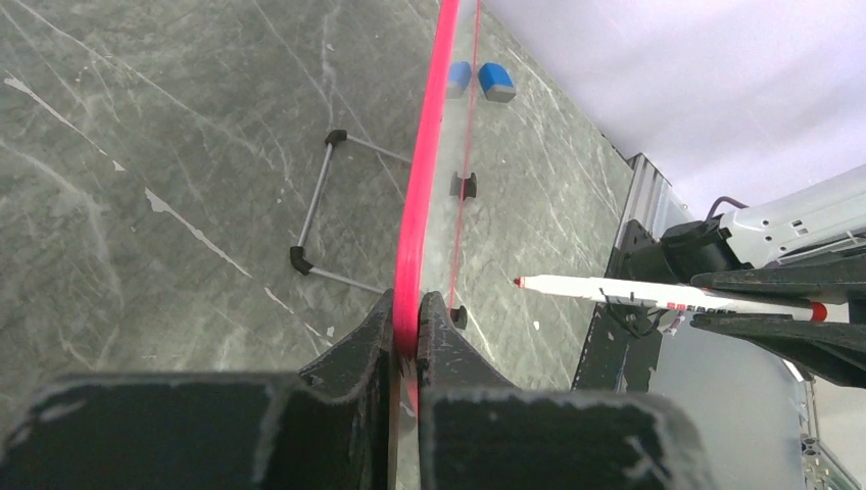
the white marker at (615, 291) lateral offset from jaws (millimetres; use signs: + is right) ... 80
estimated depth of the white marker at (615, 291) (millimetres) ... 176
